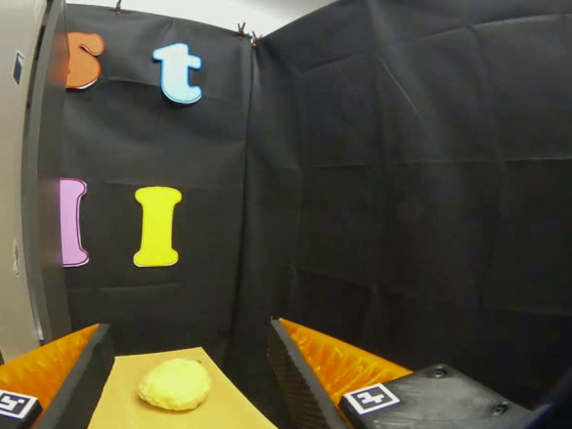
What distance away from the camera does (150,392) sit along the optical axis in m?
0.551

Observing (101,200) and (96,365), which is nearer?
(96,365)

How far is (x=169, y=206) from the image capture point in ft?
2.936

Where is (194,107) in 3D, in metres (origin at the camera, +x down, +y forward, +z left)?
(-0.378, 0.897, 0.274)

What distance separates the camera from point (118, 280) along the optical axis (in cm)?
82.3

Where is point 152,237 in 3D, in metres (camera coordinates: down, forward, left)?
(0.085, 0.873, 0.393)

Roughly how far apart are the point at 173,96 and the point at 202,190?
347 millimetres

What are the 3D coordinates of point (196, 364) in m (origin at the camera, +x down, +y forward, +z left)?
(0.432, 0.683, 0.191)

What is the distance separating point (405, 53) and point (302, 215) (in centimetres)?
52.9

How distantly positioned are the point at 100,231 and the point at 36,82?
1.991 ft

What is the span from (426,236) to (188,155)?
713 millimetres

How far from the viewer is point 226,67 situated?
957mm

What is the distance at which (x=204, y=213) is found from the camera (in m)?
0.966

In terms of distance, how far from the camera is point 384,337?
0.626 meters

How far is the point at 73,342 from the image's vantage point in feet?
0.346

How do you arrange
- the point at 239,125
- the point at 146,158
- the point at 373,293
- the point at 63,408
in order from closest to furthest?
the point at 63,408 < the point at 373,293 < the point at 146,158 < the point at 239,125

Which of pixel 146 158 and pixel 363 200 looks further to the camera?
pixel 146 158

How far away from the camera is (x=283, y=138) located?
911mm

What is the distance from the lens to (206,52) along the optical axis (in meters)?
0.908

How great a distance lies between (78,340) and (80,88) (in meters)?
0.847

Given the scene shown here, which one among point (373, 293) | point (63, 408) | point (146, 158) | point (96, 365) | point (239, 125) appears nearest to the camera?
point (63, 408)

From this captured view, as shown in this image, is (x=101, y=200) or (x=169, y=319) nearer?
(x=101, y=200)

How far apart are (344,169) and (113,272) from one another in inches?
28.13
